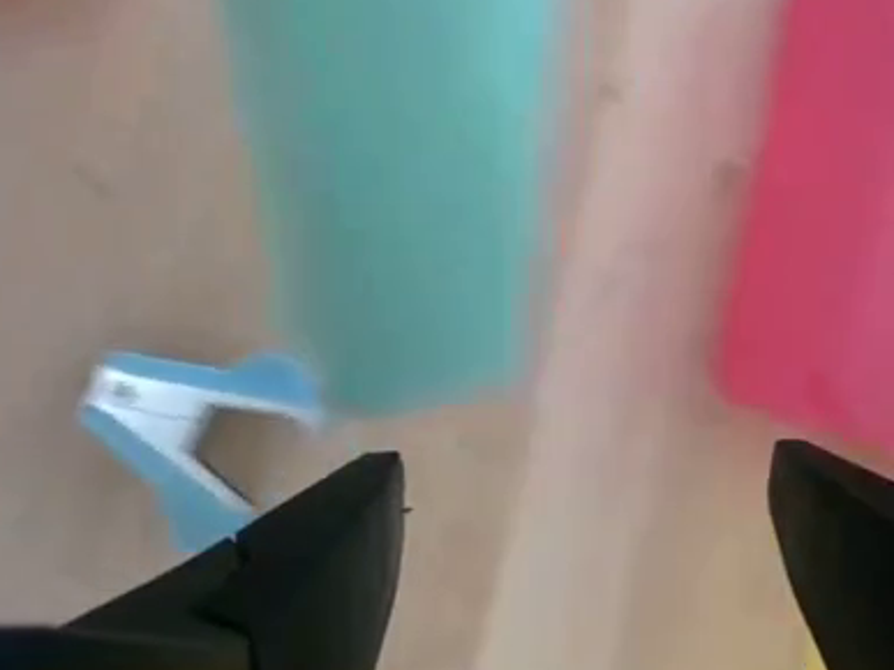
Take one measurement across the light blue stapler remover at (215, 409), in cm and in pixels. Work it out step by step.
True size ≈ 4.3 cm
Endpoints: (134, 473), (286, 355)
Size in the image = √((286 - 134)² + (473 - 355)²) = 192 px
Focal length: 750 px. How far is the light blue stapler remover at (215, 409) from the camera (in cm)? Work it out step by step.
Depth = focal length · true size / size in the image = 750 · 4.3 / 192 = 16.8 cm
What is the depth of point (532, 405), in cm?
23.0
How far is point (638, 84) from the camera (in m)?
0.247
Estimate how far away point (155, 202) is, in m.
0.189
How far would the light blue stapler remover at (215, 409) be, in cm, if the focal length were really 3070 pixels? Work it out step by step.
Depth = focal length · true size / size in the image = 3070 · 4.3 / 192 = 68.8 cm
